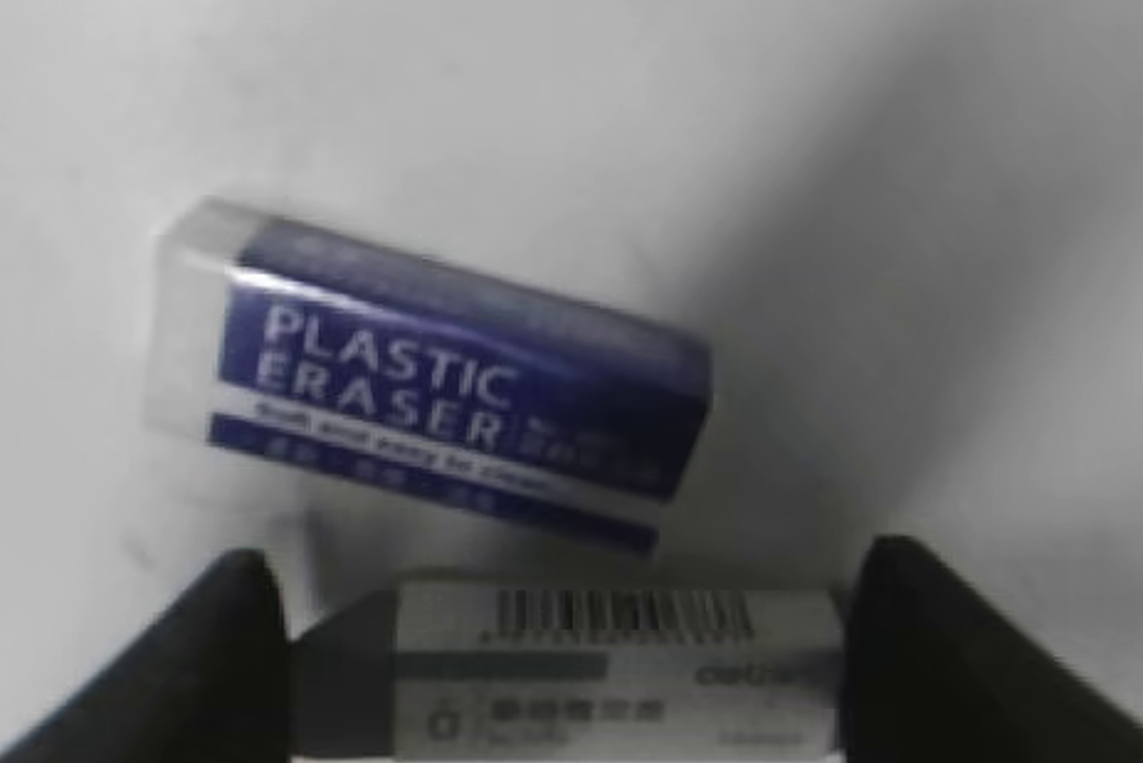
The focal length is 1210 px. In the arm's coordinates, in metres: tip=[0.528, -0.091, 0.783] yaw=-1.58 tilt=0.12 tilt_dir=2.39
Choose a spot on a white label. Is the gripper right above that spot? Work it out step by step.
White label: at (517, 672)
Spot straight below the gripper: (573, 640)
Gap right in the image ~ -0.004 m
Gap up in the image ~ 0.002 m
Image right, in the arm's axes = (cos(yaw), sin(yaw)) = (cos(-1.58), sin(-1.58)) = (-0.009, -1.000)
Image up, in the arm's axes = (-sin(yaw), cos(yaw)) = (1.000, -0.009)
Move = gap right * image right + gap up * image up = -0.004 * (-0.009, -1.000) + 0.002 * (1.000, -0.009) = (0.002, 0.004) m
New position = tip + move = (0.528, -0.091) + (0.002, 0.004) = (0.530, -0.087) m
Distance to move = sqrt(0.002**2 + 0.004**2) = 0.004 m
Lined up (within 0.02 m)? 0.004 < 0.02, so yes
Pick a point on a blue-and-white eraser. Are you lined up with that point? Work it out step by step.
Blue-and-white eraser: at (319, 351)
Spot straight below the gripper: (573, 640)
Gap right in the image ~ -0.022 m
Gap up in the image ~ 0.031 m
Image right, in the arm's axes = (cos(yaw), sin(yaw)) = (cos(-1.58), sin(-1.58)) = (-0.009, -1.000)
Image up, in the arm's axes = (-sin(yaw), cos(yaw)) = (1.000, -0.009)
Move = gap right * image right + gap up * image up = -0.022 * (-0.009, -1.000) + 0.031 * (1.000, -0.009) = (0.031, 0.022) m
New position = tip + move = (0.528, -0.091) + (0.031, 0.022) = (0.559, -0.069) m
Distance to move = sqrt(0.031**2 + 0.022**2) = 0.038 m
Lined up (within 0.02 m)? 0.038 >= 0.02, so no
